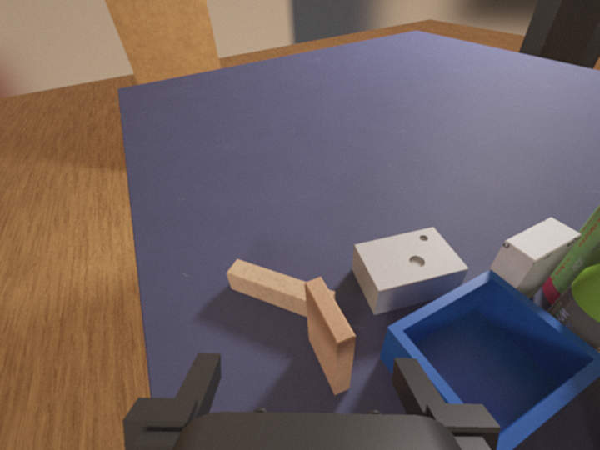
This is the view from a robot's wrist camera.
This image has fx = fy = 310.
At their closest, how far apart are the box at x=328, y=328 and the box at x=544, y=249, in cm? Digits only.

12.8

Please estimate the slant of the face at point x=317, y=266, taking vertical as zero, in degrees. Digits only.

90

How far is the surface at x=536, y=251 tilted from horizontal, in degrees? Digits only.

0

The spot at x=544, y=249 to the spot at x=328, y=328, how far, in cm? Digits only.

15.5

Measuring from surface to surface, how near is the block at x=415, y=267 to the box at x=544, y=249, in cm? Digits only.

1.2

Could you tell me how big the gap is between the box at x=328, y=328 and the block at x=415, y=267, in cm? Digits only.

4.7

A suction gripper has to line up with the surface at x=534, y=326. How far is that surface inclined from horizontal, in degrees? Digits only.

90

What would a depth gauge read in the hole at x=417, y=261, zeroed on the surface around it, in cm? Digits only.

0.3

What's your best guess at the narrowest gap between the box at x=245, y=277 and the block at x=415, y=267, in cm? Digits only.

2.9

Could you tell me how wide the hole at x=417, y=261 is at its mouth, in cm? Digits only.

1.2

